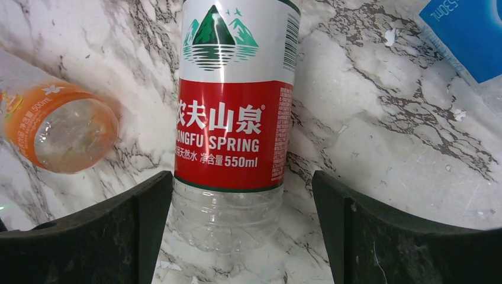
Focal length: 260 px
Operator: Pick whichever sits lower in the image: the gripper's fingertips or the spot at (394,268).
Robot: The spot at (394,268)
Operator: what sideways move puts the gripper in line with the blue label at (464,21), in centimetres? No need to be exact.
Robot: Right by 8 cm
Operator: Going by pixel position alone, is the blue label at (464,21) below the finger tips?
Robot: No
